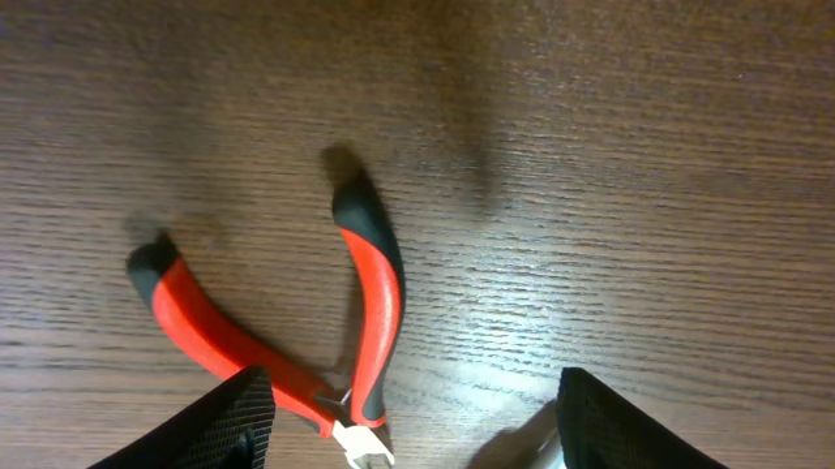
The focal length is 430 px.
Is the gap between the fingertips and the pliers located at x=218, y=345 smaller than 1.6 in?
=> no
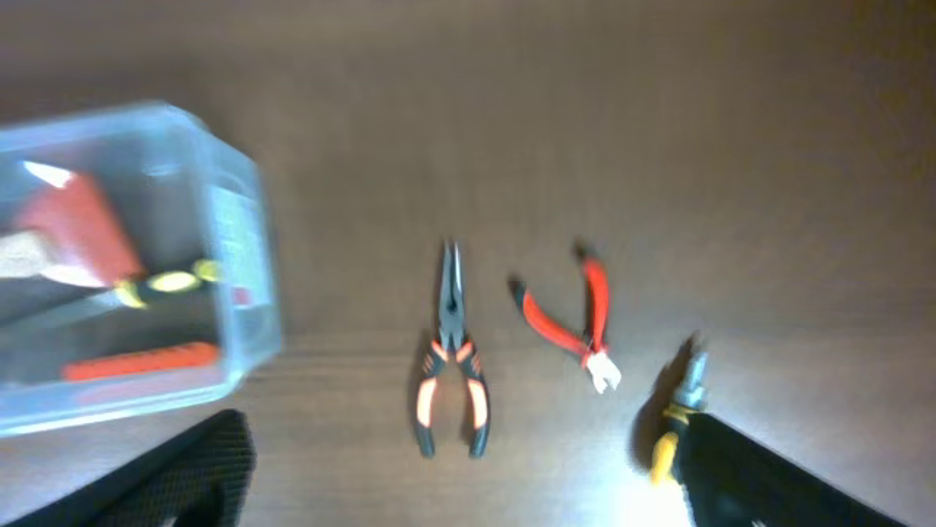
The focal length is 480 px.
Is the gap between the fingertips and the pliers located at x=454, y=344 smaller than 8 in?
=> no
